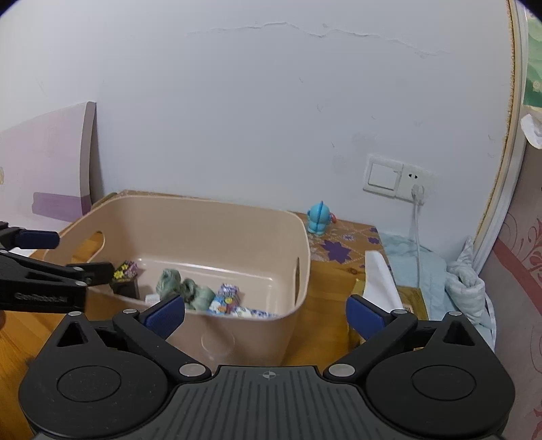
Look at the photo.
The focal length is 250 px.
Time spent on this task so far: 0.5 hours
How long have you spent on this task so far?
0.5 hours
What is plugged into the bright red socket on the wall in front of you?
The socket on the wall is white, not red, and a pale cord is plugged into it.
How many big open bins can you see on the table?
There is one big open bin.
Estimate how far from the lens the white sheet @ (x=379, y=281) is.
0.282 m.
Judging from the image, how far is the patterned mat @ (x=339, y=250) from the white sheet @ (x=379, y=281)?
0.211 m.
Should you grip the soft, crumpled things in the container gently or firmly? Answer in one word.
Gently
